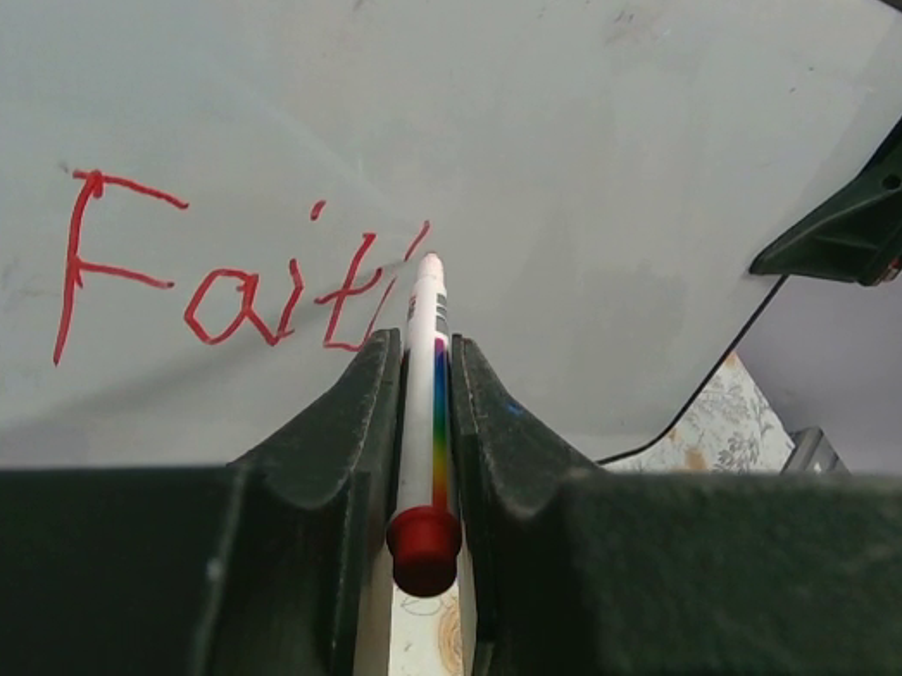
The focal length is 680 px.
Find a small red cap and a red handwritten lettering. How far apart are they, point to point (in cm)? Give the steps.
Small red cap: pixel (425, 533), depth ≈ 8.8 cm
Red handwritten lettering: pixel (95, 180), depth ≈ 15.1 cm
Gap across the image ≈ 9.2 cm
Depth gap = 15.1 - 8.8 = 6.3 cm
Straight-line distance = sqrt(gap across the image^2 + depth gap^2) = sqrt(9.2^2 + 6.3^2) = 11.2 cm
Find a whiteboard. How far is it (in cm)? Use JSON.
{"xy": [242, 76], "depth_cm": 15.4}
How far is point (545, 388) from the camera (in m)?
0.32
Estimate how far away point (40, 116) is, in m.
0.14
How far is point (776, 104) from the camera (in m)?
0.28
